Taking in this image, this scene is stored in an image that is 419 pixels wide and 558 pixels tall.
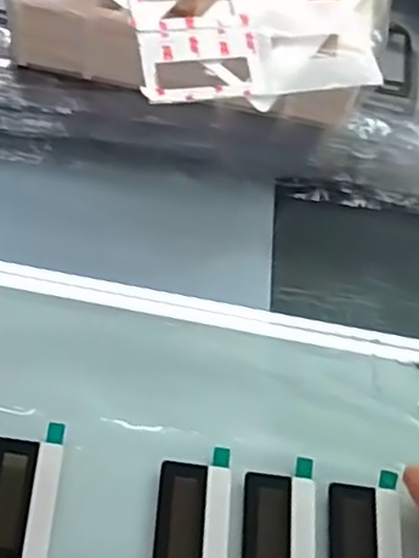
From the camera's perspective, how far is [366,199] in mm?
418

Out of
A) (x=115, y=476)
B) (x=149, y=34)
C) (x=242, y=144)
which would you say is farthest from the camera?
(x=242, y=144)

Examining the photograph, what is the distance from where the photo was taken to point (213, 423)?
35.7cm

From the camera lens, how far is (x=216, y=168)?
415 millimetres

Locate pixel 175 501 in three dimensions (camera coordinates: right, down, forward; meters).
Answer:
(-0.017, 0.105, 0.339)

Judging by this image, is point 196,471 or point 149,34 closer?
point 149,34

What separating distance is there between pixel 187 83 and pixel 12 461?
0.193 m

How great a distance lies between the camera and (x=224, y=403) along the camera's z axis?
363 mm

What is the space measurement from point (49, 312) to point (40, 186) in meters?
0.077

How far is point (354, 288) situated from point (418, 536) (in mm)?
129

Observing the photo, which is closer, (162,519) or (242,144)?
(162,519)

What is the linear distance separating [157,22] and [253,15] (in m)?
0.046

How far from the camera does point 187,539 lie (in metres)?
0.334

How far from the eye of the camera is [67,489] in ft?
1.085

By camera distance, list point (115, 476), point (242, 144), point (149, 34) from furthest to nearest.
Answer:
point (242, 144)
point (115, 476)
point (149, 34)

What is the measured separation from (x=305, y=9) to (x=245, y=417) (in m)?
0.202

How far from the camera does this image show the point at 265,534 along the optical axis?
0.341m

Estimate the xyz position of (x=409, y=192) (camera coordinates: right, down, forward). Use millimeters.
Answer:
(113, -50, 419)

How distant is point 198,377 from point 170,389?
16mm

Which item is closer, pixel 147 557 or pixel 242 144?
pixel 147 557

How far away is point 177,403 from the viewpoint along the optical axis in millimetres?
359

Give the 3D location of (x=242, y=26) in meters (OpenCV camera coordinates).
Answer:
(0.015, -0.116, 0.320)

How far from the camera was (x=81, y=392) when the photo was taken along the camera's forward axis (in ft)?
1.159
